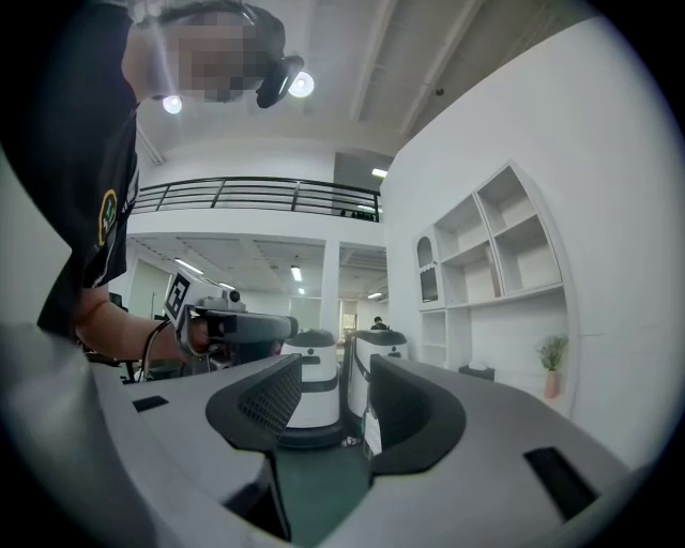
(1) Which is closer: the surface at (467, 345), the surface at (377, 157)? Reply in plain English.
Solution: The surface at (467, 345) sits closer.
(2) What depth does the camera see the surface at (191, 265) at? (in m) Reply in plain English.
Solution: Its depth is about 3.76 m.
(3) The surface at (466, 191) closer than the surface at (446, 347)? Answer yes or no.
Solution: no
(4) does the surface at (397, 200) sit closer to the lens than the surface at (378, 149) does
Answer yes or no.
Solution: yes
